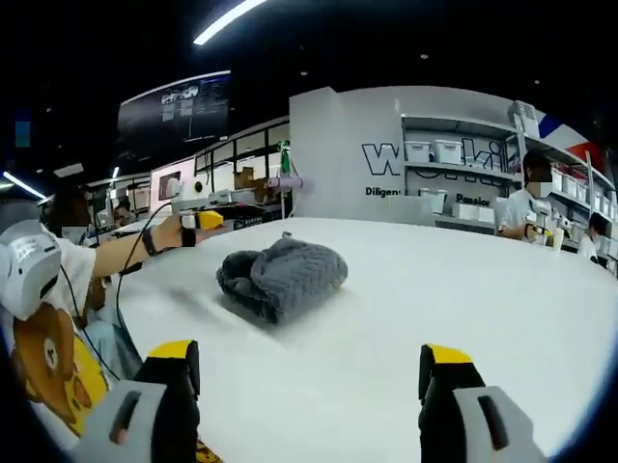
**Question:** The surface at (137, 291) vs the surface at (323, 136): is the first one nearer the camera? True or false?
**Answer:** true

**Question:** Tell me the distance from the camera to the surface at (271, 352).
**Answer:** about 224 mm

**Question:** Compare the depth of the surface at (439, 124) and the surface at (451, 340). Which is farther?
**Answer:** the surface at (439, 124)

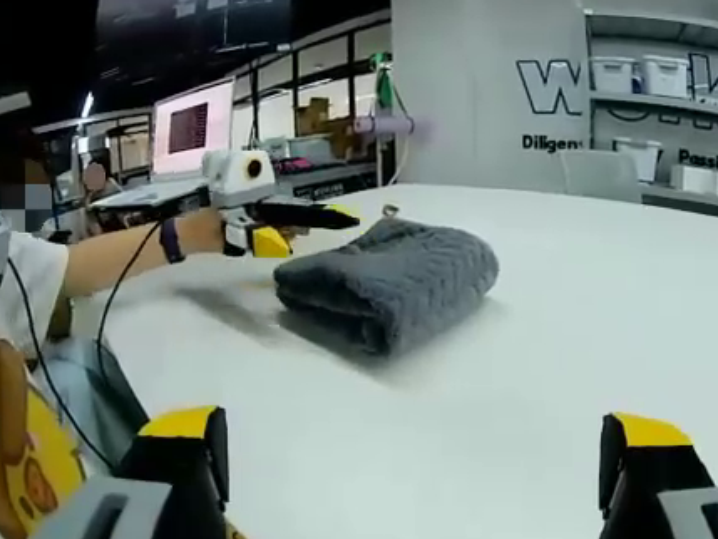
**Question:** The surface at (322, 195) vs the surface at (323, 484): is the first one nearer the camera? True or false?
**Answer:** false

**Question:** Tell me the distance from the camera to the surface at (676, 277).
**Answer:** about 354 mm

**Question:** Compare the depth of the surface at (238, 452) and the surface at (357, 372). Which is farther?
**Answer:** the surface at (357, 372)

